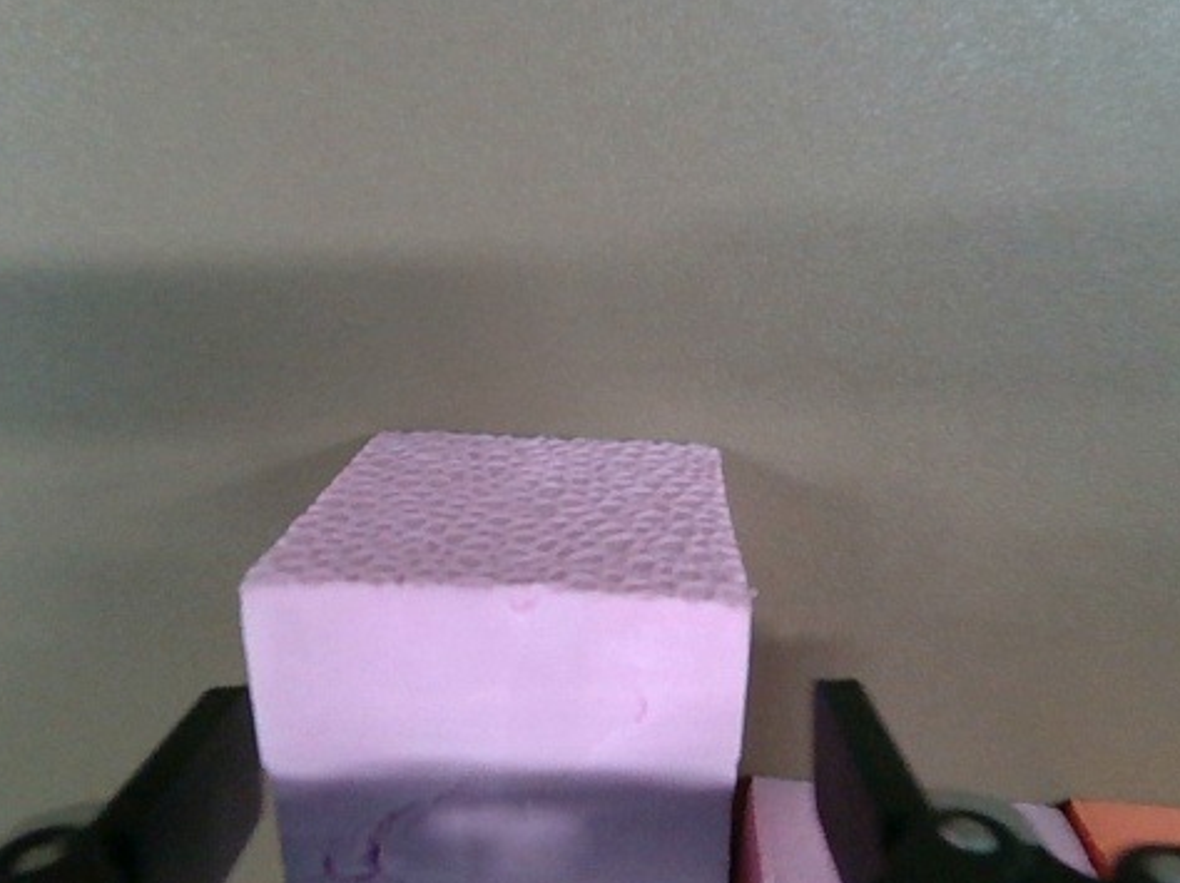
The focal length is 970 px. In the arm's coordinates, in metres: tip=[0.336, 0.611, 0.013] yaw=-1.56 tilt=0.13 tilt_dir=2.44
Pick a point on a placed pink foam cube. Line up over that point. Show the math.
Placed pink foam cube: at (511, 705)
Where the gripper would land: (539, 697)
Error right in the image ≈ 0.003 m
Error up in the image ≈ 0.028 m
Image right, in the arm's axes = (cos(yaw), sin(yaw)) = (cos(-1.56), sin(-1.56)) = (0.011, -1.000)
Image up, in the arm's axes = (-sin(yaw), cos(yaw)) = (1.000, 0.011)
Move = error right * image right + error up * image up = 0.003 * (0.011, -1.000) + 0.028 * (1.000, 0.011) = (0.028, -0.003) m
New position = tip + move = (0.336, 0.611) + (0.028, -0.003) = (0.364, 0.608) m
Distance to move = sqrt(0.028^2 + (-0.003)^2) = 0.028 m
Lined up before moving (within 0.02 m)? 0.028 >= 0.02, so no
